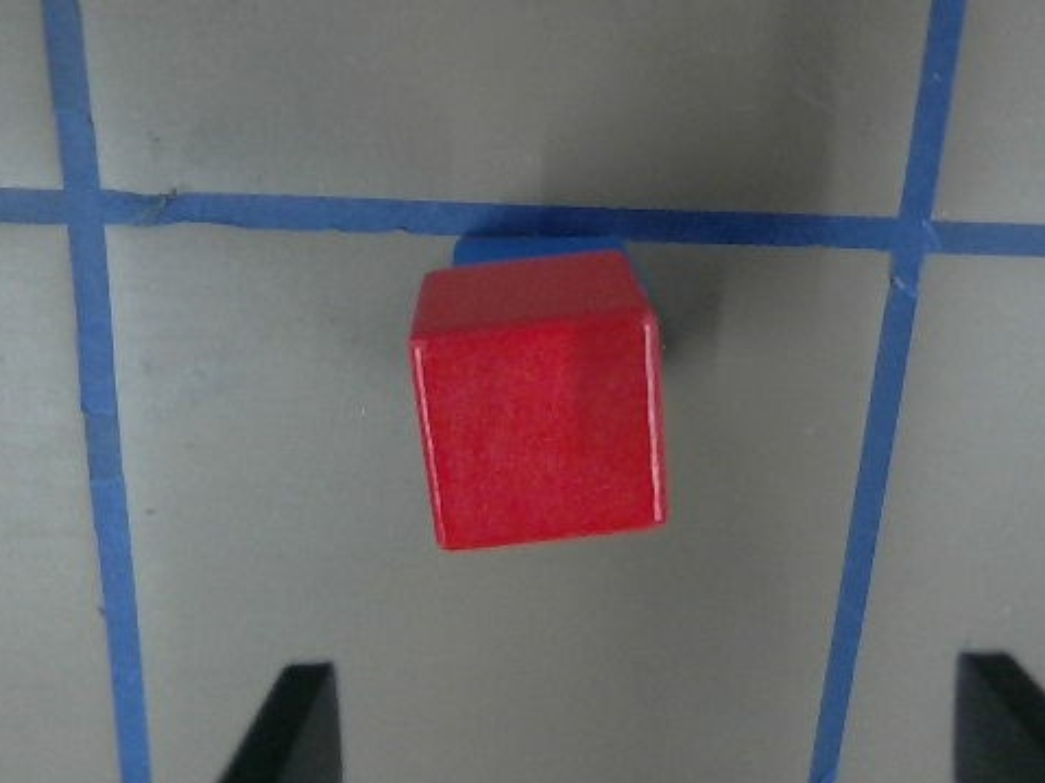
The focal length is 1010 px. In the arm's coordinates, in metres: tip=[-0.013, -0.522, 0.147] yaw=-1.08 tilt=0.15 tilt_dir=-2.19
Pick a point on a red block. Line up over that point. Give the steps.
Red block: at (533, 352)
Going straight down, the gripper lands at: (603, 524)
Offset right in the image ≈ -0.014 m
Offset up in the image ≈ 0.038 m
Image right, in the arm's axes = (cos(yaw), sin(yaw)) = (cos(-1.08), sin(-1.08)) = (0.471, -0.882)
Image up, in the arm's axes = (-sin(yaw), cos(yaw)) = (0.882, 0.471)
Move = offset right * image right + offset up * image up = -0.014 * (0.471, -0.882) + 0.038 * (0.882, 0.471) = (0.027, 0.030) m
Target = tip + move = (-0.013, -0.522) + (0.027, 0.030) = (0.014, -0.492) m
Distance to move = sqrt(0.027^2 + 0.030^2) = 0.040 m
Already lined up (within 0.02 m)? 0.040 >= 0.02, so no
